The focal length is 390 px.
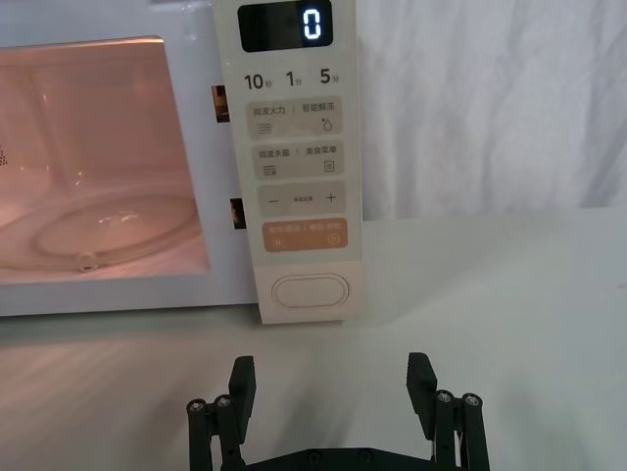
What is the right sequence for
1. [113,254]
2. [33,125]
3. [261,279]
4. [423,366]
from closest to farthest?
1. [423,366]
2. [261,279]
3. [113,254]
4. [33,125]

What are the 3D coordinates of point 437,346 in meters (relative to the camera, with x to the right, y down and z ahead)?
(0.094, 0.082, 0.291)

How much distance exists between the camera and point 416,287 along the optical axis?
36.4 centimetres

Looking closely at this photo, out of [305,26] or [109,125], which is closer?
[305,26]

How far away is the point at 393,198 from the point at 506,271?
0.23m

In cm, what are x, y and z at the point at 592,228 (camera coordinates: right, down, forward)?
(33.1, -1.2, 45.3)

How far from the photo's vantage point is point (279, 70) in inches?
8.95

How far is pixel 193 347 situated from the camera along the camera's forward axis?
0.30 meters

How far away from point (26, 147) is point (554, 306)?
631mm

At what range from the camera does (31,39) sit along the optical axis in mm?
222

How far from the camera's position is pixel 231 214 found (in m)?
0.27

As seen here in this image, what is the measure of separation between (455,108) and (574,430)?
0.42 metres

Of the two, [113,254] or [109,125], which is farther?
[109,125]

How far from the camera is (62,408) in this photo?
25.6 centimetres

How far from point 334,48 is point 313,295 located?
17.0 centimetres

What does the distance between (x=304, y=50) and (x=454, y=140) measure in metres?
0.38

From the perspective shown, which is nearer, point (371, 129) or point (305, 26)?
point (305, 26)

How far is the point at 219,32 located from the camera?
8.63 inches

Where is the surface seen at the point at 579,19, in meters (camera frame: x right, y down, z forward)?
(0.332, -0.272, 0.477)

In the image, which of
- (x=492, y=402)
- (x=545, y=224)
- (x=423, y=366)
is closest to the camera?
(x=423, y=366)

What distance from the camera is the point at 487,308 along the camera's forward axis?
329 mm

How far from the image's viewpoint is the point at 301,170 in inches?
9.94

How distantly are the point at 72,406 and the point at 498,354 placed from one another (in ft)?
0.98
